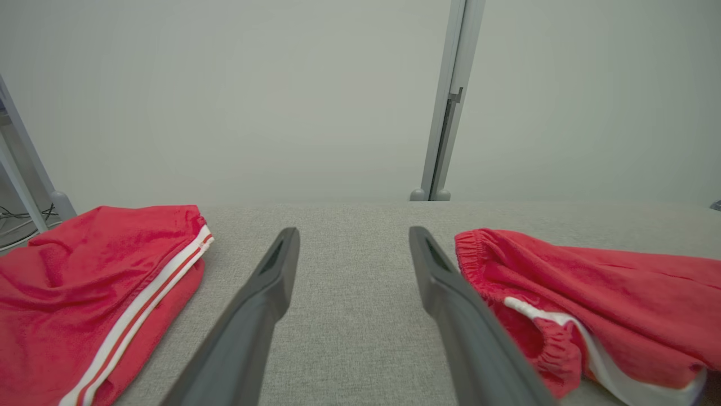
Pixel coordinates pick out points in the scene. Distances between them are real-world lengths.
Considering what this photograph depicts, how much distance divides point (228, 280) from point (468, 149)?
0.666m

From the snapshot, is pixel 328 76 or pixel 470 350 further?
pixel 328 76

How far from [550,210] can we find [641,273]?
0.961 ft

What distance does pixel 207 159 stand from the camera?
684 mm

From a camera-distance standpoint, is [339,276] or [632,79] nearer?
[339,276]

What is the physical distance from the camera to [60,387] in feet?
0.498

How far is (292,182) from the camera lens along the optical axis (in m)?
0.736

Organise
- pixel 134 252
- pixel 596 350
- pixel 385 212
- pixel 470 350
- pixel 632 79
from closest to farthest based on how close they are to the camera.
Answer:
pixel 470 350 → pixel 596 350 → pixel 134 252 → pixel 385 212 → pixel 632 79

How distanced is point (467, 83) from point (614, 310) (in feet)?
2.032

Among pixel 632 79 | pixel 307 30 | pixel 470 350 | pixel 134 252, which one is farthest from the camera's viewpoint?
pixel 632 79

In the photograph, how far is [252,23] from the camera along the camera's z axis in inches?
21.77

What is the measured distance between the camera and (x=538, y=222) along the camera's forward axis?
0.392 m

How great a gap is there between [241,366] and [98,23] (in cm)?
80.1

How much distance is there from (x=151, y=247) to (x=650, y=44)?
1.064m

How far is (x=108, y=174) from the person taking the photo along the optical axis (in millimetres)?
678

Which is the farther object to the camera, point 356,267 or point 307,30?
point 307,30

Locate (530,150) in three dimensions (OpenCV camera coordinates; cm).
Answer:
(46.1, -17.6, 74.6)

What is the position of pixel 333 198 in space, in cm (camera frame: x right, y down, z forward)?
(-7.8, -4.5, 77.2)

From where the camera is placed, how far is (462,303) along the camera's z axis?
2.83 inches

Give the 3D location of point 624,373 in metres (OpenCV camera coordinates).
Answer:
(0.160, 0.096, 0.160)

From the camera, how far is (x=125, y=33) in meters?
0.536

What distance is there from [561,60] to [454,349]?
82.9 cm

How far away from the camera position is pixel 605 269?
0.180 metres
